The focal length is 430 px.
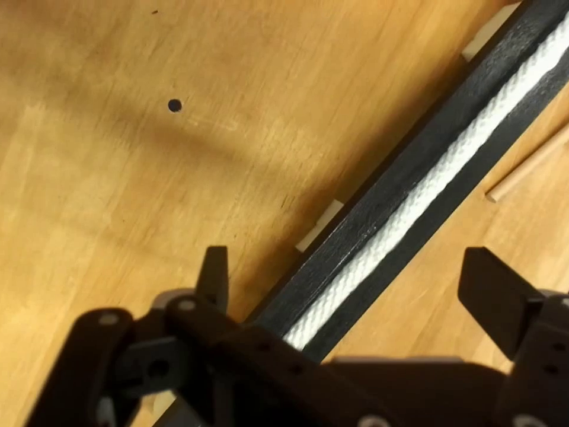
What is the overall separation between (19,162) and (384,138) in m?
0.272

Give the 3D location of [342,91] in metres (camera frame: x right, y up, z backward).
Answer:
(0.045, 0.095, -0.341)

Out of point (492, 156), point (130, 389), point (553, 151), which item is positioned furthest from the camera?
point (553, 151)

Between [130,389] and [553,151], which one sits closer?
[130,389]

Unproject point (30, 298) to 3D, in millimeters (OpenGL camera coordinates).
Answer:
(-185, -62, -308)

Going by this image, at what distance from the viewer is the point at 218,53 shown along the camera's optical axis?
12.05 inches

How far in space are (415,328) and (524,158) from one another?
0.618ft

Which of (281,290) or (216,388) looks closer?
(216,388)

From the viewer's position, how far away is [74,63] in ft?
0.919

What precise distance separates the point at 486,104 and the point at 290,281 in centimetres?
18.7

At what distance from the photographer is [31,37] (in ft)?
0.884

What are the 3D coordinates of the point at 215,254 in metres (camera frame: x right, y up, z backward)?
(-0.024, -0.014, -0.147)

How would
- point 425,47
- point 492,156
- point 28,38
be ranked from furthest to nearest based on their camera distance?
point 425,47
point 492,156
point 28,38

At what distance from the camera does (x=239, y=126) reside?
324mm

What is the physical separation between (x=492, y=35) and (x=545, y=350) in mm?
287

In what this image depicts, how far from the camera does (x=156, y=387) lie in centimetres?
11.3

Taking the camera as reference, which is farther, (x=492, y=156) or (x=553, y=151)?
(x=553, y=151)

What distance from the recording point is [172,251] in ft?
1.088

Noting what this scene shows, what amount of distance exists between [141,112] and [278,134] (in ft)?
0.334

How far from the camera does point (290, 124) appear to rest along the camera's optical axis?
33.5cm

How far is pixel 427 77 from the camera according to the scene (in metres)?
0.360

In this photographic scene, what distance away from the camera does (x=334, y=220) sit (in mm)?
310

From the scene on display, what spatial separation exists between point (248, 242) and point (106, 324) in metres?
0.248
